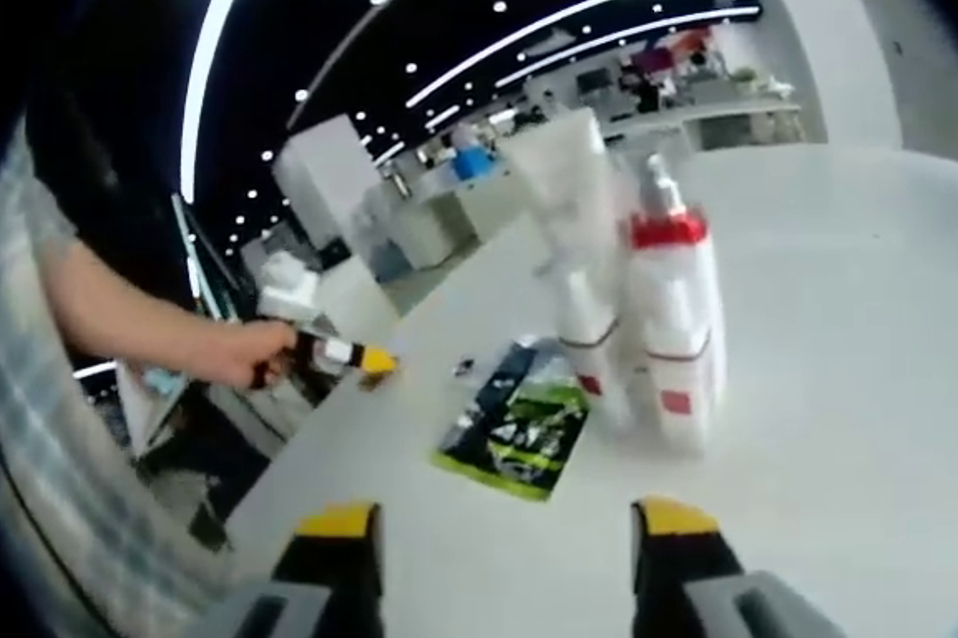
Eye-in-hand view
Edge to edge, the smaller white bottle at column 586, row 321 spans 2.9 centimeters.
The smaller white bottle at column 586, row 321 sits 16.8 centimeters from the camera.
